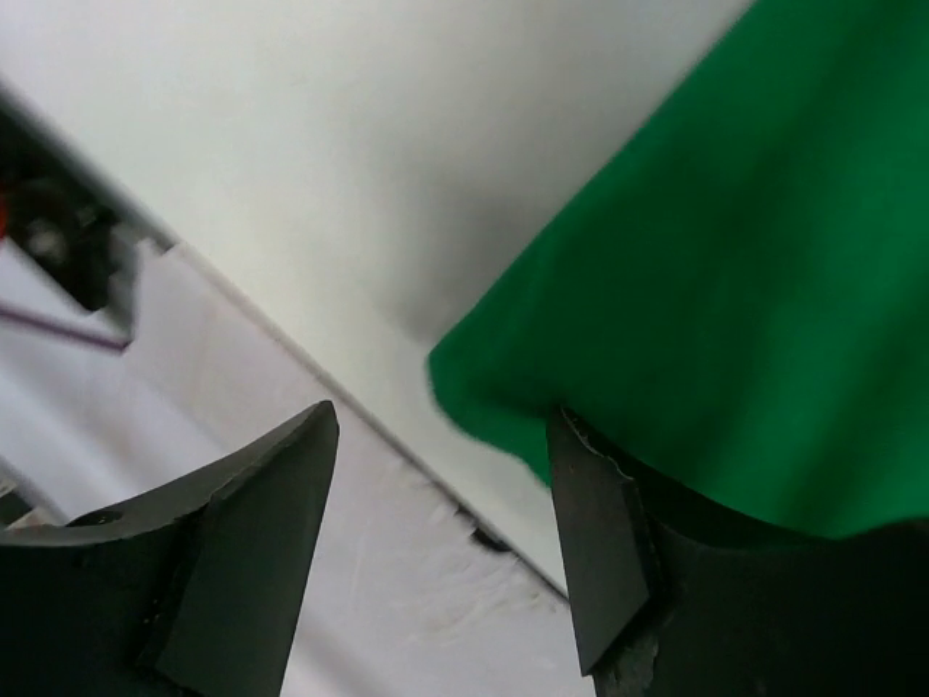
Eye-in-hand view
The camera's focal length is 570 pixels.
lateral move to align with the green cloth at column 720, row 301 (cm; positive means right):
+5.9
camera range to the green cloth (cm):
11.8
